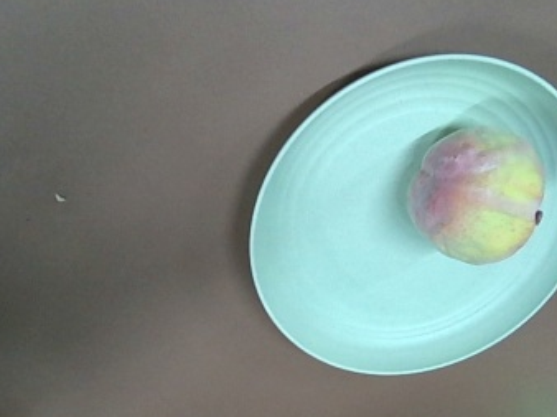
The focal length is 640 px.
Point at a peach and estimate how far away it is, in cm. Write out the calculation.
Position in the image: (478, 196)
Edges: (456, 257), (498, 132)
Span in the image = √((498 − 456)² + (257 − 132)²) = 132 px
Actual span ≈ 7.1 cm
Distance from the camera = focal length × actual span / span in the image = 640 × 7.1 / 132 = 34.4 cm
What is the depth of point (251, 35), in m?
0.33
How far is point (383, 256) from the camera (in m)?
0.42
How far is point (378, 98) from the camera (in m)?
0.36
